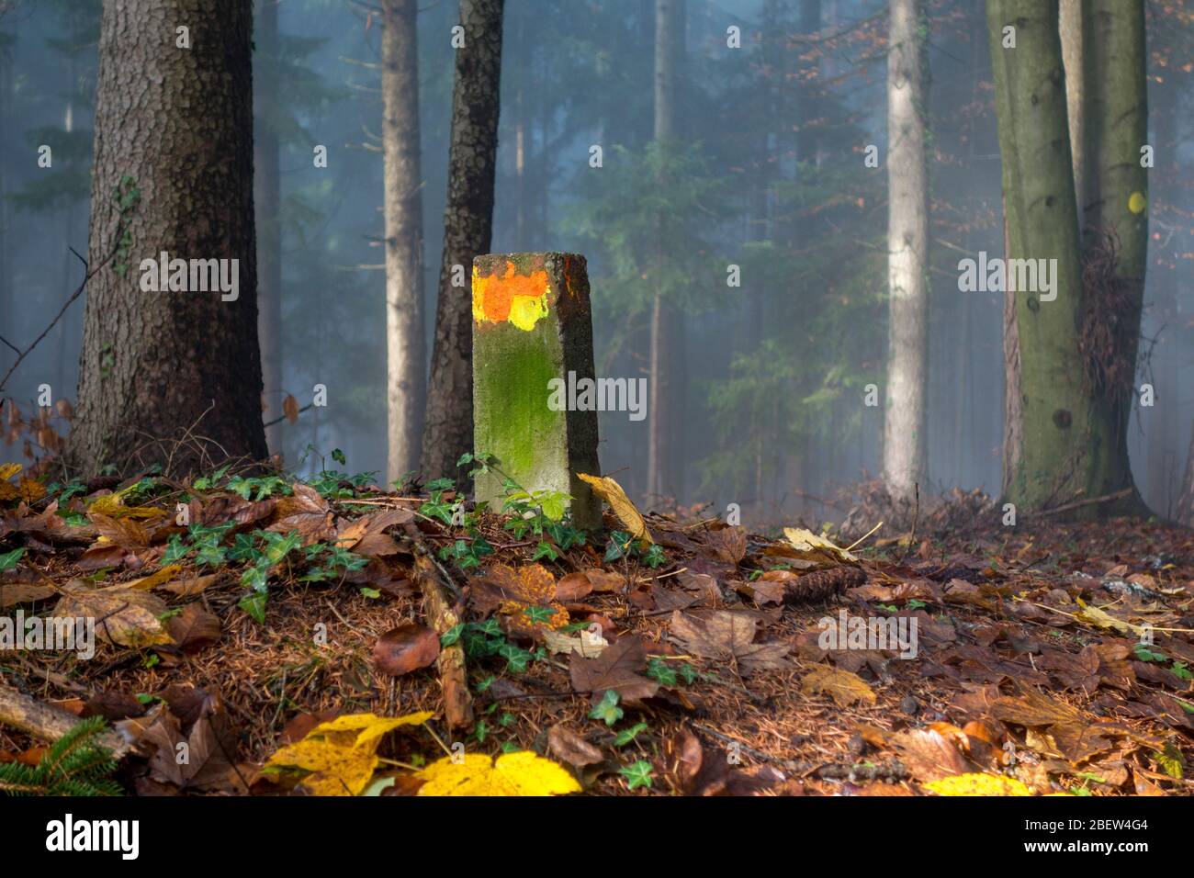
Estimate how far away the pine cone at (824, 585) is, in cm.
333.5
